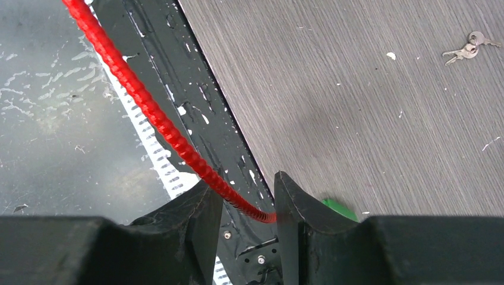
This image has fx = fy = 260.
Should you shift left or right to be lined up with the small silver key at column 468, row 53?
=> Right
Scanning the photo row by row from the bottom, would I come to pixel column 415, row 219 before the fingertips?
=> Yes
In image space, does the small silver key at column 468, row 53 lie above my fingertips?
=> Yes
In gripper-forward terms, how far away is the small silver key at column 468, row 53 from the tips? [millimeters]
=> Around 161 millimeters
